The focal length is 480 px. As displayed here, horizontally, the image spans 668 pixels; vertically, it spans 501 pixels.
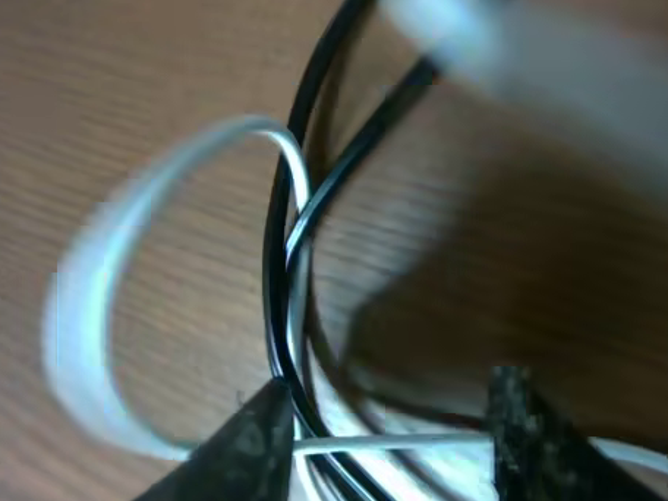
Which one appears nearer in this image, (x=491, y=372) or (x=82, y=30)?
(x=491, y=372)

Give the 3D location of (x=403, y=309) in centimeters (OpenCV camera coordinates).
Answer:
(1.5, 1.3, 10.3)

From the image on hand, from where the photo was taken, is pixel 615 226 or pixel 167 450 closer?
pixel 615 226

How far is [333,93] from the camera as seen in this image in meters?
0.10

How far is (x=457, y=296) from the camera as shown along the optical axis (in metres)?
0.10

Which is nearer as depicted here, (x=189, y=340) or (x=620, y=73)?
(x=620, y=73)

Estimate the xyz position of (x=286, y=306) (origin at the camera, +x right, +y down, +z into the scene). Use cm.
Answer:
(-1.1, 1.3, 11.0)

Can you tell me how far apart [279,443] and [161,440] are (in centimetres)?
6.1

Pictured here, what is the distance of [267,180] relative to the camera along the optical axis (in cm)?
11.4

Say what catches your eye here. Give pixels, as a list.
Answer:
- black cable [271,305]

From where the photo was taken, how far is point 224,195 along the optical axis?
0.12 metres

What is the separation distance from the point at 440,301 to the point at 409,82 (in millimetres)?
46

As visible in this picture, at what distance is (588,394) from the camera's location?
3.48 inches

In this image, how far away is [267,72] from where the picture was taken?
0.11 m

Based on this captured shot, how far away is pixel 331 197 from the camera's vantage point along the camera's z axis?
0.349 feet

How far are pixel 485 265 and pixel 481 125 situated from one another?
2.8 centimetres

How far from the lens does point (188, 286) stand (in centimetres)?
12.7

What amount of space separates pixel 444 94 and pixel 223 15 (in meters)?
0.06
